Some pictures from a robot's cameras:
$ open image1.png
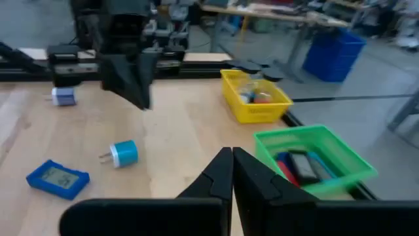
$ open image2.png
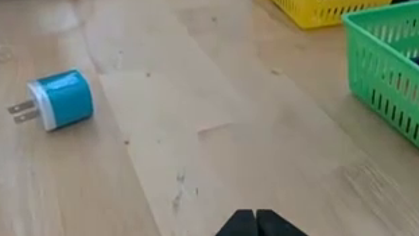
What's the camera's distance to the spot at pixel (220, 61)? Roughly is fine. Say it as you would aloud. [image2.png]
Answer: thirty-seven centimetres
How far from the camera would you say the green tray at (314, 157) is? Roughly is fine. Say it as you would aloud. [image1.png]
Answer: thirty-seven centimetres
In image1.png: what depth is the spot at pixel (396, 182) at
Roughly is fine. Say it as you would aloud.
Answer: one hundred fifty-two centimetres
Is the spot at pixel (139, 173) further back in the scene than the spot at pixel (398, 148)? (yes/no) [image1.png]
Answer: no
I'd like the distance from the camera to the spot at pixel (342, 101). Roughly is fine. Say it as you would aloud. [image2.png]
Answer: thirty-two centimetres
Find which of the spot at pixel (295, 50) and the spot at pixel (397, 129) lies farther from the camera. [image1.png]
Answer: the spot at pixel (295, 50)
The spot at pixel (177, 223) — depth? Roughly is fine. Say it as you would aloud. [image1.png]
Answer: four centimetres
